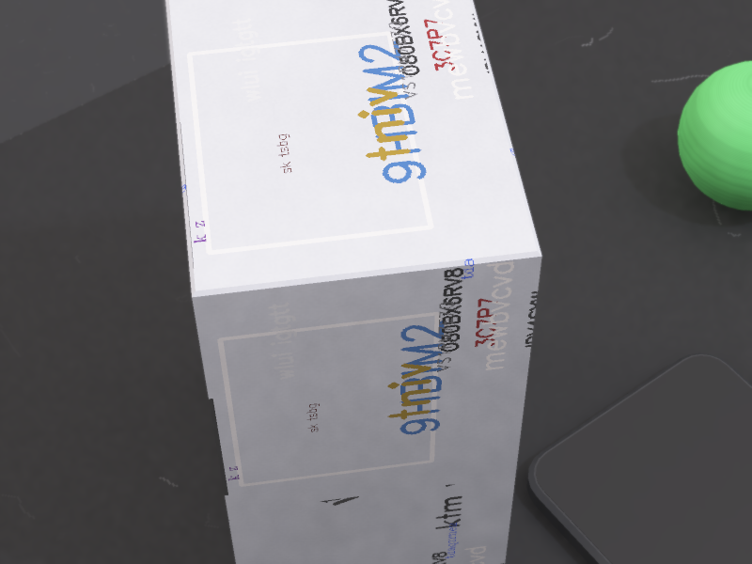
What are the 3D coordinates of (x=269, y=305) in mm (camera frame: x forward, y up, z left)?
(298, -4, 20)

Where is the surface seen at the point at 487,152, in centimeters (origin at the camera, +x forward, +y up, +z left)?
(31.4, 2.6, -2.3)

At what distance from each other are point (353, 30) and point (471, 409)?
0.086 metres

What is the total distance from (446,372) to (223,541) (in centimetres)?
12.6

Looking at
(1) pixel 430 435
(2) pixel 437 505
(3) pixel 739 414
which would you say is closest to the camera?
(1) pixel 430 435

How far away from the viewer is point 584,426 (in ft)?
1.435

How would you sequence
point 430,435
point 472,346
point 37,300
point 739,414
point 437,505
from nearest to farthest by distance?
point 472,346, point 430,435, point 437,505, point 739,414, point 37,300

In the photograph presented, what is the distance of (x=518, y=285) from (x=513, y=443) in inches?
2.30

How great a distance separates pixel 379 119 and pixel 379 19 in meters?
0.030

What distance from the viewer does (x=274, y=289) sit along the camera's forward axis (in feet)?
0.968

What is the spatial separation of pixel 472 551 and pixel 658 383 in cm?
9.0

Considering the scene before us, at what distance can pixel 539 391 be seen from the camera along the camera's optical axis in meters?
0.455

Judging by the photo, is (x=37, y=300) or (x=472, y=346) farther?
(x=37, y=300)

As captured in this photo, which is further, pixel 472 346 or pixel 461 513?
pixel 461 513

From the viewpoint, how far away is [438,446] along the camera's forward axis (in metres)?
0.348

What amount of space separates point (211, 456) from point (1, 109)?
1.050m

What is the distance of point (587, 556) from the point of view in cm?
41.7

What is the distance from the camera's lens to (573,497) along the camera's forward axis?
0.423 metres

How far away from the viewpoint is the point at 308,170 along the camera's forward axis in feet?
1.023

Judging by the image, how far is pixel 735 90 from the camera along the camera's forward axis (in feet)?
1.535

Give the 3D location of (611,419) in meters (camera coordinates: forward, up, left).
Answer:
(0.439, -0.039, -0.066)

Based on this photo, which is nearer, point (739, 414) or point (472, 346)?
point (472, 346)

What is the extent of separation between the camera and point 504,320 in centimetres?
31.3
